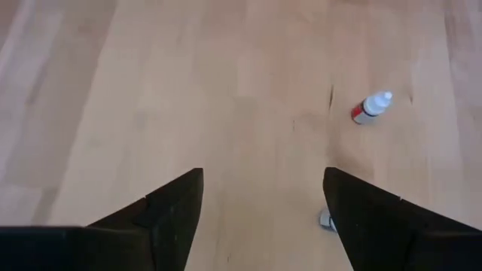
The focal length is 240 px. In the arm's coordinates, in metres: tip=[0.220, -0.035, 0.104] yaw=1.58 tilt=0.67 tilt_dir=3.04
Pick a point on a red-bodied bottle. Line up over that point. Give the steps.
Red-bodied bottle: at (370, 109)
Spot straight below the gripper: (244, 199)
Gap right in the image ≈ 0.112 m
Gap up in the image ≈ 0.076 m
Image right, in the arm's axes = (cos(yaw), sin(yaw)) = (cos(1.58), sin(1.58)) = (-0.009, 1.000)
Image up, in the arm's axes = (-sin(yaw), cos(yaw)) = (-1.000, -0.009)
Move = gap right · image right + gap up · image up = 0.112 · (-0.009, 1.000) + 0.076 · (-1.000, -0.009) = (-0.077, 0.111) m
Goal = tip + move = (0.220, -0.035) + (-0.077, 0.111) = (0.143, 0.076) m
Distance to move = √((-0.077)² + 0.111²) = 0.135 m
Already lined up (within 0.02 m)? 0.135 ≥ 0.02, so no
